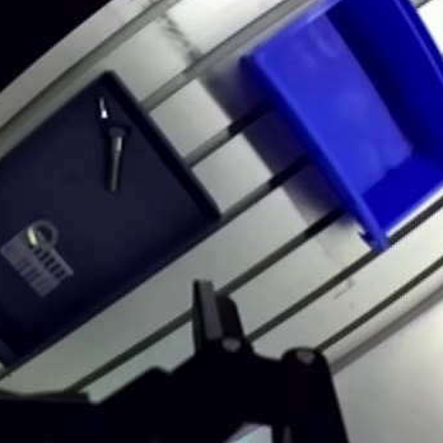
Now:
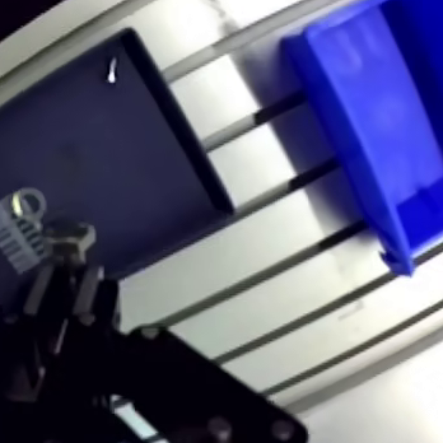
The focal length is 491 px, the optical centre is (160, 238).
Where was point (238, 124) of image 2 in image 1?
[215, 138]
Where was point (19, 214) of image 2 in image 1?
[35, 244]
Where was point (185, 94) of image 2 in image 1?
[163, 120]
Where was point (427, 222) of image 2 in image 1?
[395, 200]
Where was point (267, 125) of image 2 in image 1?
[241, 135]
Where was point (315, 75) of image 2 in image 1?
[271, 89]
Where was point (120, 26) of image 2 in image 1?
[100, 68]
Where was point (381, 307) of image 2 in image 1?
[371, 282]
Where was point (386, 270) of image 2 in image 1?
[368, 248]
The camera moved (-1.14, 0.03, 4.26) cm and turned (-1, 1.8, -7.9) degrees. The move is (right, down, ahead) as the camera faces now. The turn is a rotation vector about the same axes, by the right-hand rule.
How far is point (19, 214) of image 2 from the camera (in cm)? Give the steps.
In image 1: (35, 244)
Lens distortion: small
With the camera's turn undone = (35, 244) rotated by (1, -1.8, 7.9) degrees = (19, 217)
Parallax in y = 217 - 214 = 3 px, too small to triangulate
Depth ≈ 31.3 cm
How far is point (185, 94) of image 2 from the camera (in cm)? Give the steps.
In image 1: (163, 120)
Lens distortion: too large to triangulate
Depth ≈ 29.0 cm
